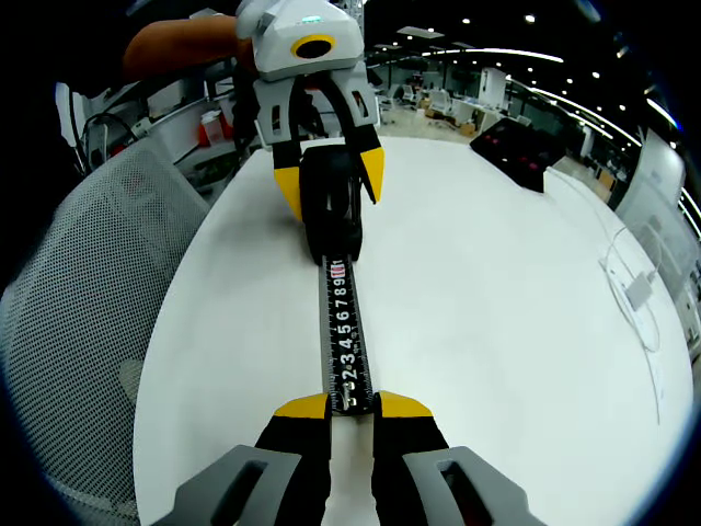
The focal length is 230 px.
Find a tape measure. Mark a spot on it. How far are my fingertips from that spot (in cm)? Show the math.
Where the fingertips would meet: pixel (360, 383), depth ≈ 12.5 cm
Tape measure: pixel (348, 386), depth ≈ 11.5 cm
Forward = object depth − fingertip depth = 11.5 − 12.5 = -1.0 cm
Right of the fingertips ≈ -0.6 cm
Down from the fingertips ≈ -0.4 cm
Distance = √(forward² + right² + down²) = √((-1.0)² + (-0.6)² + (-0.4)²) = 1.2 cm
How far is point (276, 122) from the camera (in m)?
0.150
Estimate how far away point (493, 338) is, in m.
0.144
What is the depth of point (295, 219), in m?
0.238
